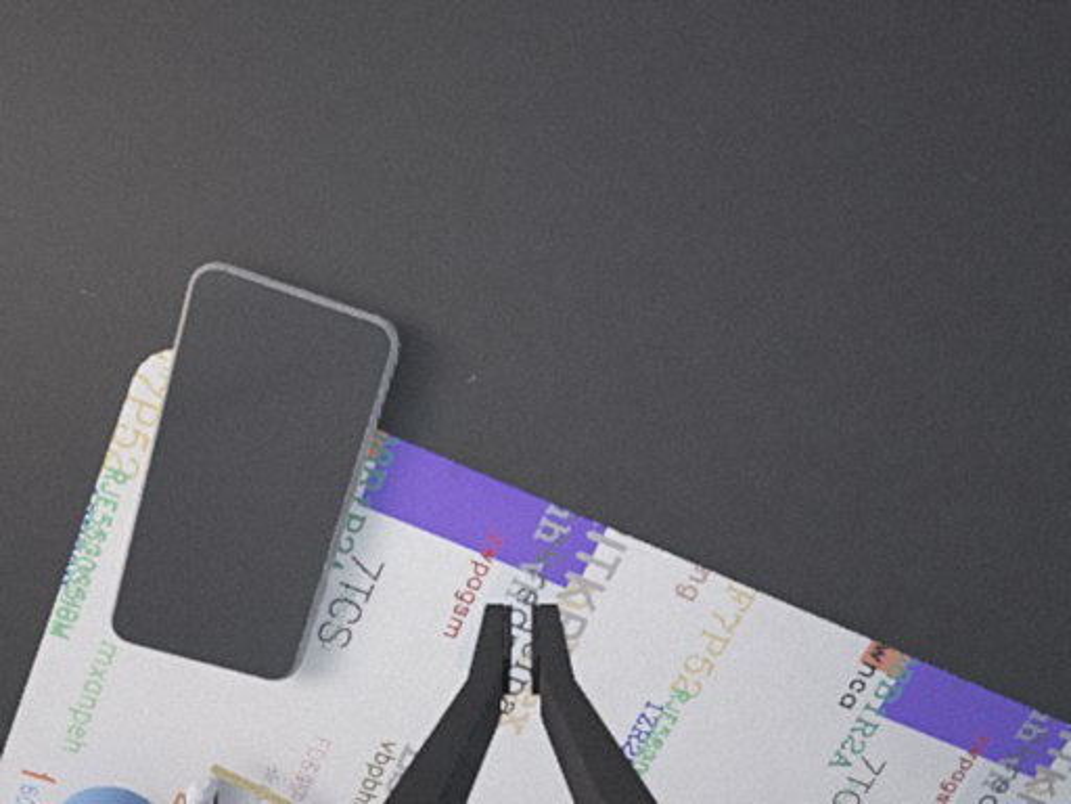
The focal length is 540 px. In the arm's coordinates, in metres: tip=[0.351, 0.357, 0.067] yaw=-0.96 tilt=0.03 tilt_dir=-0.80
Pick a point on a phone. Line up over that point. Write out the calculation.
Phone: at (252, 472)
Spot straight below the gripper: (517, 530)
Error right in the picture ≈ -0.095 m
Error up in the picture ≈ 0.027 m
Picture right, in the arm's axes = (cos(yaw), sin(yaw)) = (cos(-0.96), sin(-0.96)) = (0.574, -0.819)
Picture up, in the arm's axes = (-sin(yaw), cos(yaw)) = (0.819, 0.574)
Move = error right * picture right + error up * picture up = -0.095 * (0.574, -0.819) + 0.027 * (0.819, 0.574) = (-0.032, 0.093) m
Goal = tip + move = (0.351, 0.357) + (-0.032, 0.093) = (0.319, 0.450) m
Length of the move = sqrt((-0.032)^2 + 0.093^2) = 0.098 m
Lined up already (within 0.02 m)? 0.098 >= 0.02, so no
